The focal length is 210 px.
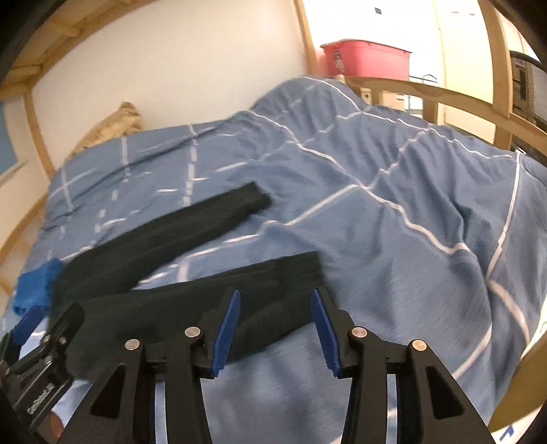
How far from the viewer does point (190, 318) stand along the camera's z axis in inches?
8.25

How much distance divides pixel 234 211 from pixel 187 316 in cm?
19.2

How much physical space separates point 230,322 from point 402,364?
0.077m

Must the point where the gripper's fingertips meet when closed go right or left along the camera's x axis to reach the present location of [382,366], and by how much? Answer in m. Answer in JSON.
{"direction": "right", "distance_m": 0.035}

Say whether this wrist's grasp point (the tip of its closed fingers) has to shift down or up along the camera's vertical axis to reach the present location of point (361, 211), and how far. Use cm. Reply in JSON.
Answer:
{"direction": "up", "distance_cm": 7.0}

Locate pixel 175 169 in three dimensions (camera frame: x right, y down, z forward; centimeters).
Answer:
(-30.0, -19.6, 55.5)

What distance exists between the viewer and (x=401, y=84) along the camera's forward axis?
1.640 ft

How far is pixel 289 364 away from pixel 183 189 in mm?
472

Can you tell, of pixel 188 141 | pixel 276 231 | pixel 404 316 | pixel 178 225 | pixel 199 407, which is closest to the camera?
pixel 199 407

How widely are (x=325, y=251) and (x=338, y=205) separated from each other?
0.311ft

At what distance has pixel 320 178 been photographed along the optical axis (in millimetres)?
395

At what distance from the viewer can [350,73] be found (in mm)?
835

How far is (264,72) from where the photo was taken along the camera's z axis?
3.159 ft

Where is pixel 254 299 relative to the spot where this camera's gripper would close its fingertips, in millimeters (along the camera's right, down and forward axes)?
(-23, 27, 75)

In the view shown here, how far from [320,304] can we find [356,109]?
30.35 inches

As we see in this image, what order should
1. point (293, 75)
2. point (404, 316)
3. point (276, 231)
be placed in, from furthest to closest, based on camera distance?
point (293, 75) > point (276, 231) > point (404, 316)

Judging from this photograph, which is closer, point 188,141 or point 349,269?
point 349,269

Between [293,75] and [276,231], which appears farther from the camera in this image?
[293,75]

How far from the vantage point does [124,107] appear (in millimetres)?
780

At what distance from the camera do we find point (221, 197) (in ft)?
1.325

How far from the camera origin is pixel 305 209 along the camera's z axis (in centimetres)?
33.3

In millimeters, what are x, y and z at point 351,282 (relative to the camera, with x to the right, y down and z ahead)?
(74, 46, 193)

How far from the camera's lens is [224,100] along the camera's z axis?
1.001 m

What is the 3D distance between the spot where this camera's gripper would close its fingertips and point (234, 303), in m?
0.036

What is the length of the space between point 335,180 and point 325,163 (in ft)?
0.254

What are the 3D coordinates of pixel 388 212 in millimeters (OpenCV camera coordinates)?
(152, -30, 258)

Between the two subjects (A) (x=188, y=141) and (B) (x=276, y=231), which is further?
(A) (x=188, y=141)
